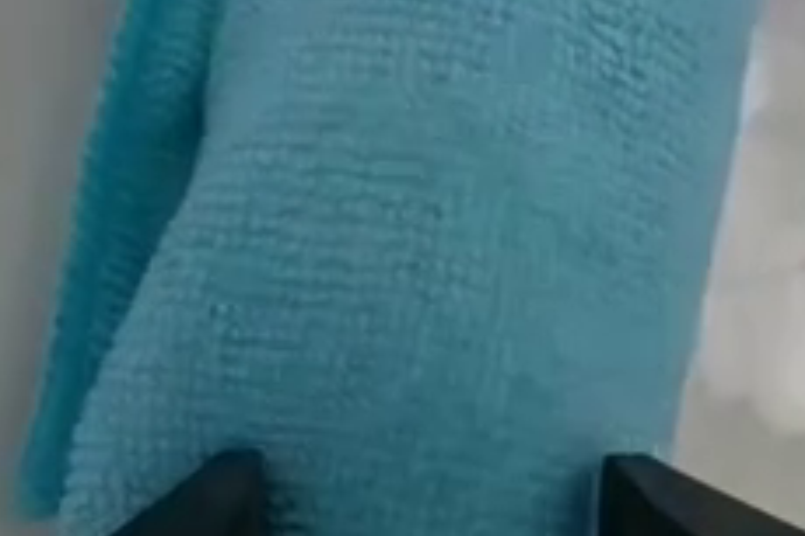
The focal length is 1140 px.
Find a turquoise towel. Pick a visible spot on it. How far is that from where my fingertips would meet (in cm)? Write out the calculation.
Where the fingertips would meet: pixel (437, 528), depth: about 11.0 cm
Turquoise towel: pixel (411, 145), depth: about 10.5 cm
Ahead = object depth - fingertip depth = 10.5 - 11.0 = -0.5 cm
Right of the fingertips: about -0.3 cm
Down from the fingertips: about -3.6 cm
Total distance = sqrt(ahead^2 + right^2 + down^2) = sqrt((-0.5)^2 + (-0.3)^2 + (-3.6)^2) = 3.6 cm
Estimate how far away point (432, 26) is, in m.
0.109
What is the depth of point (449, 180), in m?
0.105
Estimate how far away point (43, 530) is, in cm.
12.1
